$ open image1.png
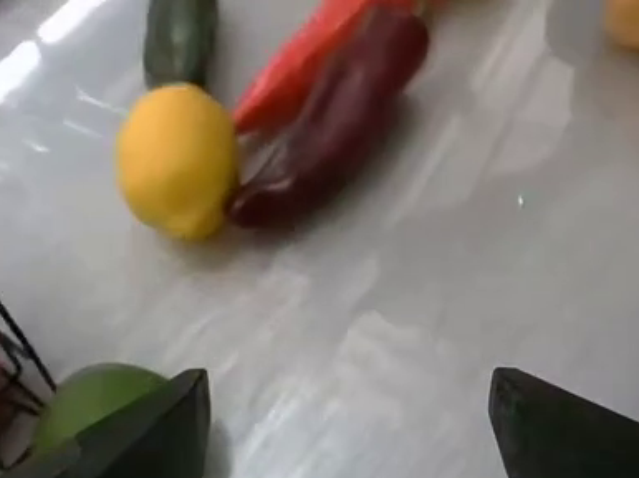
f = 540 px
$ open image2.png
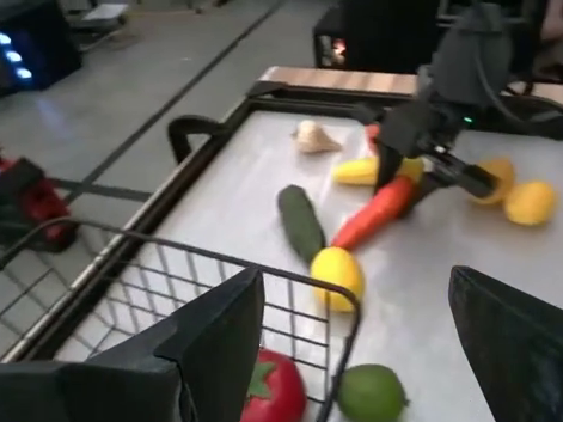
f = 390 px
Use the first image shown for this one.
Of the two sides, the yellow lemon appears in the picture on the left.
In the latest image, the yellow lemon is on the right.
